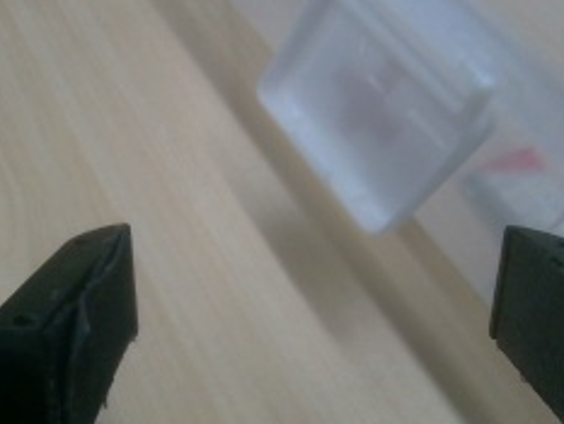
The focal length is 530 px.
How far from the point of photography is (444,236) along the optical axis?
0.213 meters

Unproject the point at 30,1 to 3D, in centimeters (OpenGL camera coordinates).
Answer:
(-13.4, 11.2, -27.6)

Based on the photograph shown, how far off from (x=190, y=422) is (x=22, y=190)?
0.125 meters

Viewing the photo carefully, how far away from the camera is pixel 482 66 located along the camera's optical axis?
125 millimetres

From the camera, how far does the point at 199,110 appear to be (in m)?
0.243

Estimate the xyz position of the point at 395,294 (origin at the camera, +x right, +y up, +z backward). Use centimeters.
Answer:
(4.3, -3.2, -20.2)

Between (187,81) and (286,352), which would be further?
(187,81)

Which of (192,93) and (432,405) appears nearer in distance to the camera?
(432,405)

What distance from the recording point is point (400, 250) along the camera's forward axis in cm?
21.0

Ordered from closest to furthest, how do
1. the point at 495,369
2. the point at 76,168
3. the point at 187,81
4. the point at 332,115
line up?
the point at 332,115 < the point at 495,369 < the point at 76,168 < the point at 187,81

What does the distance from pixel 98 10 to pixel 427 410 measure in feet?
0.802

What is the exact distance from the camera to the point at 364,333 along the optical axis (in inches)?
7.69

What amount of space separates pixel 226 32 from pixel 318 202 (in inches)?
4.14

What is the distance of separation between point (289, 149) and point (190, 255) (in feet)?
0.211

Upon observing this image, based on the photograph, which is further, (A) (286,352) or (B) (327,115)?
(A) (286,352)

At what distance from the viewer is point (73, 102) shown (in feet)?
0.809

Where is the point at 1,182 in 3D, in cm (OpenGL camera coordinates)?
(-12.4, 1.3, -22.8)

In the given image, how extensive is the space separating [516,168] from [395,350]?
3.49 inches

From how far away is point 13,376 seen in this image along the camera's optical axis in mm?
65

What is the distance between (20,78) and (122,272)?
20.6cm

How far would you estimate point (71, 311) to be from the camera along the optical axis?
71 mm

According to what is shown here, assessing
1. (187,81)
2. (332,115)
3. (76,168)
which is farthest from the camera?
(187,81)

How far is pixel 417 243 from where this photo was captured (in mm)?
211
